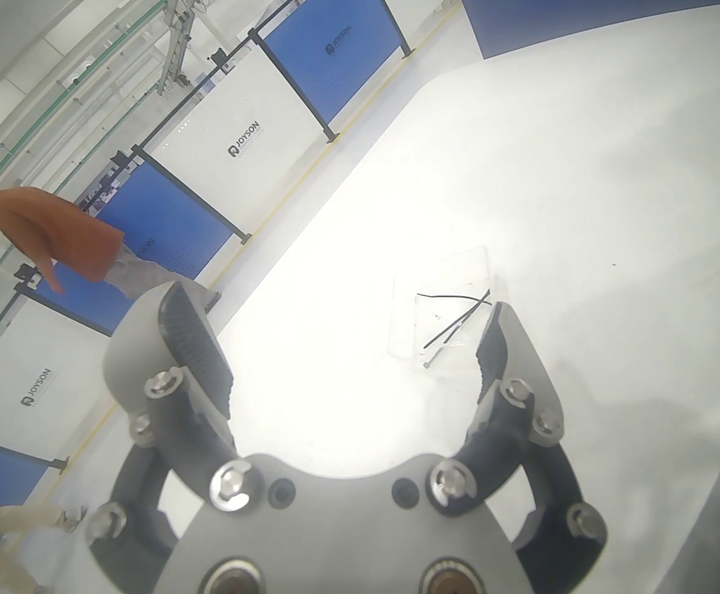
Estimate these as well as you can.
What's the range from the camera to the point at (181, 450), in cm? 6.6 cm.
Quick check: how far is the point at (401, 206) from the point at (628, 334), in cm? 31.8 cm.
The point at (628, 334) and the point at (270, 70): how much farther off is the second one, in cm? 242.4 cm.
At what distance from the camera does the point at (401, 206) appear, in cm? 44.3 cm.
what depth is the point at (287, 135) at
Measure in cm. 291.8 cm.
